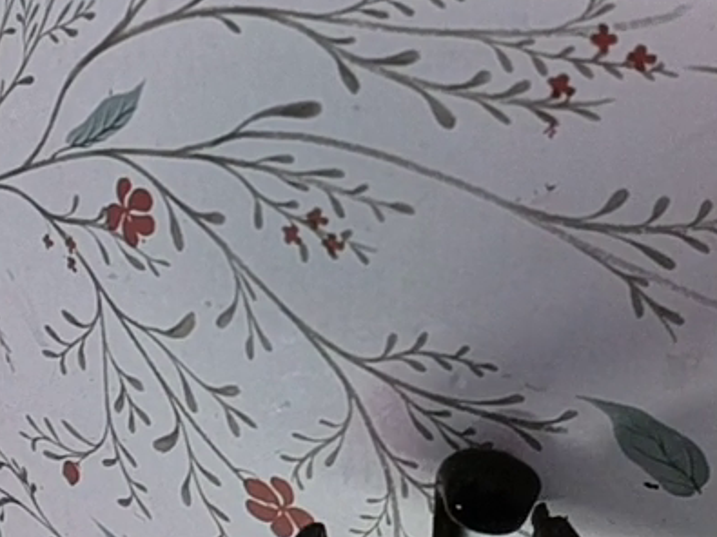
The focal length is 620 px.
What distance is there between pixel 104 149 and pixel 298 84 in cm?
5.3

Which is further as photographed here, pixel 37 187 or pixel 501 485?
pixel 37 187

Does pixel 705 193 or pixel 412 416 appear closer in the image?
pixel 705 193

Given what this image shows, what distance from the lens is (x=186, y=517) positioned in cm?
15.0

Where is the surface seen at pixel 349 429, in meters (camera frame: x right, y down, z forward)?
(-0.002, 0.032, 0.120)

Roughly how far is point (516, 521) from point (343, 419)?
3.8cm

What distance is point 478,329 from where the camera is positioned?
10.3cm

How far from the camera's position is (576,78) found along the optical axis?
8.6 cm

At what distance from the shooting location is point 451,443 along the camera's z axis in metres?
0.111

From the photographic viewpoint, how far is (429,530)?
0.118m

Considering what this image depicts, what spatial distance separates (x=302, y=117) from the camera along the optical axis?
0.107 metres

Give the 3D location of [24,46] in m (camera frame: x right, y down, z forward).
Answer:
(-0.087, -0.055, 0.137)

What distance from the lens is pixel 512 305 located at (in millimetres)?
100

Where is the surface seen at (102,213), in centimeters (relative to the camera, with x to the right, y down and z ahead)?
(-5.9, -1.2, 13.5)

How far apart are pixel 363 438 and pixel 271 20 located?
8.1 centimetres

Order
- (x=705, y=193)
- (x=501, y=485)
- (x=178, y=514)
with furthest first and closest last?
(x=178, y=514)
(x=501, y=485)
(x=705, y=193)

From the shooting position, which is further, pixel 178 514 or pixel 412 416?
pixel 178 514

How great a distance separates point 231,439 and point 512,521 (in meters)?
0.064

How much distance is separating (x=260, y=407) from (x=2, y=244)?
9.3cm

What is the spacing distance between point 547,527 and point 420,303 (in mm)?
43

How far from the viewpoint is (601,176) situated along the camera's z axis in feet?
0.290

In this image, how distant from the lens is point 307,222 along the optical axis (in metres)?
0.112

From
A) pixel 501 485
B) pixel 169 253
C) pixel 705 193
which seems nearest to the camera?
pixel 705 193
